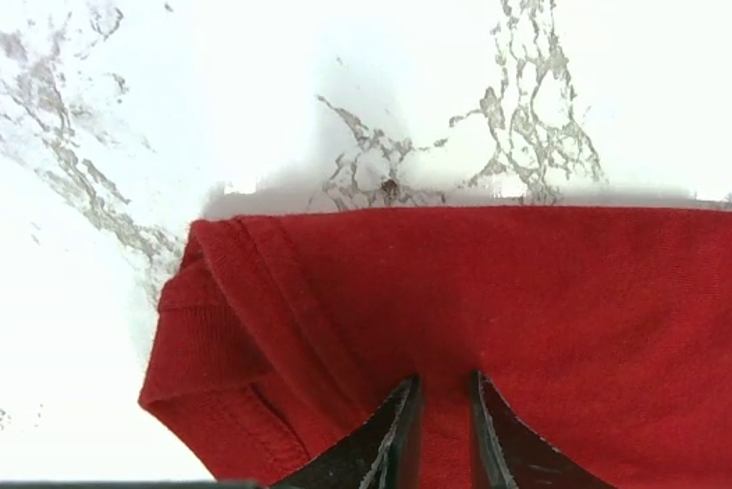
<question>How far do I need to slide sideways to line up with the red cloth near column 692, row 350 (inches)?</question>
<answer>2.8 inches to the right</answer>
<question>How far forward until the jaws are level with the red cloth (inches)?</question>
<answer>roughly 0.4 inches</answer>
